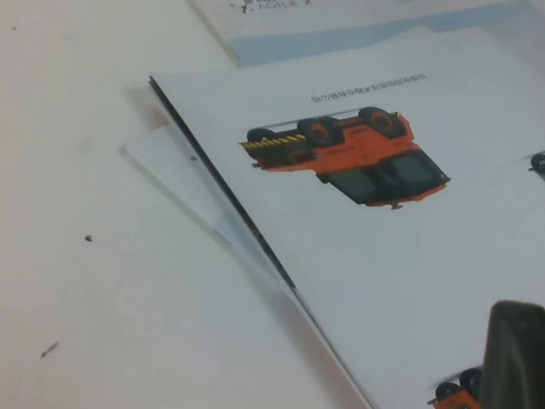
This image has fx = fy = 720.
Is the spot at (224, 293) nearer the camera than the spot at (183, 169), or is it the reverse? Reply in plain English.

That's the spot at (224, 293).

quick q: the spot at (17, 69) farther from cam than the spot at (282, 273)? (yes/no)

yes

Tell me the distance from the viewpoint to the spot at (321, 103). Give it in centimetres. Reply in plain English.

It's 34.0 cm away.

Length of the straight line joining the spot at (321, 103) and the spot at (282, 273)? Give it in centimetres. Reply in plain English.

Somewhere around 10.9 cm.

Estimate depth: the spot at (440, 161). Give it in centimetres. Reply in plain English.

Estimated at 31.8 cm.

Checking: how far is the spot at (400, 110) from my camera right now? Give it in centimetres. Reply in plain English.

I'd say 34.4 cm.

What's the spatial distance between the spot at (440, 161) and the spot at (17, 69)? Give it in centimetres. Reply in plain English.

I'd say 19.5 cm.

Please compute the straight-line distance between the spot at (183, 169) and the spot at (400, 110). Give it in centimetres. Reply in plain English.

Looks like 11.2 cm.

